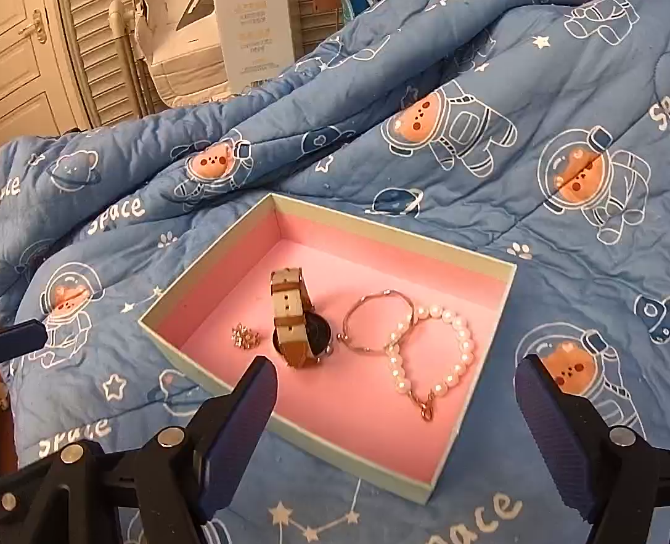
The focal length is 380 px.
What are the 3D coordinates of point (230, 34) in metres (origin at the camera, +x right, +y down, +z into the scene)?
(-0.178, -0.365, 0.496)

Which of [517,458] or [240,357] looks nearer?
[517,458]

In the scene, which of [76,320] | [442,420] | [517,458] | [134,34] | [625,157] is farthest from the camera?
[134,34]

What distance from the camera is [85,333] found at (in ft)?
0.879

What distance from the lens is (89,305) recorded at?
28.7cm

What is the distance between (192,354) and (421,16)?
36.0 centimetres

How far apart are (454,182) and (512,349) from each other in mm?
154

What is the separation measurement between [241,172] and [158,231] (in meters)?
0.100

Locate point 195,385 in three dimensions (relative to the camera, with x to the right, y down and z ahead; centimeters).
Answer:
(-9.8, 7.8, 24.2)

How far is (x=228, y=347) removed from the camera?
26.3 centimetres

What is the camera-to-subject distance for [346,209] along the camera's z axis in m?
0.354

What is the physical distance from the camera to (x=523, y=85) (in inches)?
9.48

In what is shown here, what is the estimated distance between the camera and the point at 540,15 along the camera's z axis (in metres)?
0.264

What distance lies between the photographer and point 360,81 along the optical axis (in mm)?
313

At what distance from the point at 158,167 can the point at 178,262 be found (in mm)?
109

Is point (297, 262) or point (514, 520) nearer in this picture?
point (514, 520)

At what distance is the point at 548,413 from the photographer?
0.265 ft

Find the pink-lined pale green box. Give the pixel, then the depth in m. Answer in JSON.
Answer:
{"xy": [308, 443], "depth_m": 0.180}
